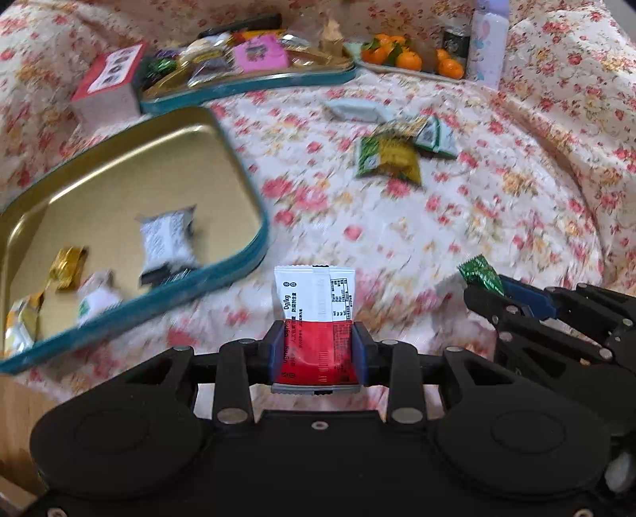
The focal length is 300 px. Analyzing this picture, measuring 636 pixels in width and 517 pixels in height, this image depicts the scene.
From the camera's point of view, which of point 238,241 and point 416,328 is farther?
point 238,241

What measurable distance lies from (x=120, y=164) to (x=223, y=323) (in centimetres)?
22.8

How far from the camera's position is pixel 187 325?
192mm

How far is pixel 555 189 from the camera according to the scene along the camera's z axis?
285mm

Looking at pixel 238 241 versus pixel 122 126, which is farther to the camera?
pixel 122 126

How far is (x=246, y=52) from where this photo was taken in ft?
1.031

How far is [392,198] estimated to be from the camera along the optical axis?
0.847 feet

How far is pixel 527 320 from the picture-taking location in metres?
0.120

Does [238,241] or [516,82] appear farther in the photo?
[516,82]

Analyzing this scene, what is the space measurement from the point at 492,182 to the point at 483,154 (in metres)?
0.048

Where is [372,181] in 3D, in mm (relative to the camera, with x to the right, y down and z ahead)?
(48, -72, 267)

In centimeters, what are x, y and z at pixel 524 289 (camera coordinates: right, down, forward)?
(13.9, 2.1, 16.7)

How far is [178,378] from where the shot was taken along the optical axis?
2.79 inches

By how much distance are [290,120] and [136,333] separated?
26.6cm

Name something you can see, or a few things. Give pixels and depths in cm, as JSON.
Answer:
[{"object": "teal tin", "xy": [190, 286], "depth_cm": 18.2}, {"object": "lilac bottle", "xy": [488, 40], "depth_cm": 32.4}, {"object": "white packet", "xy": [355, 109], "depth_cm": 30.1}]

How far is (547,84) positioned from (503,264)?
352 millimetres

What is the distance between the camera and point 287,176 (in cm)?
26.5

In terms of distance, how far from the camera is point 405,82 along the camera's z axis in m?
0.357
